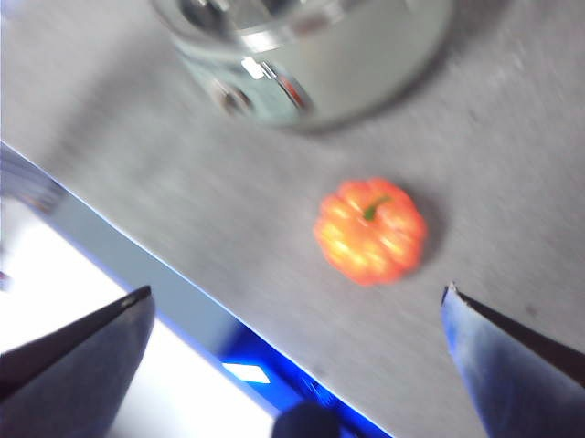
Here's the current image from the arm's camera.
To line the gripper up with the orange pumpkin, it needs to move 5.2 centimetres right.
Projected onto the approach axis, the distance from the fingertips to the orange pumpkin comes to 15.8 centimetres.
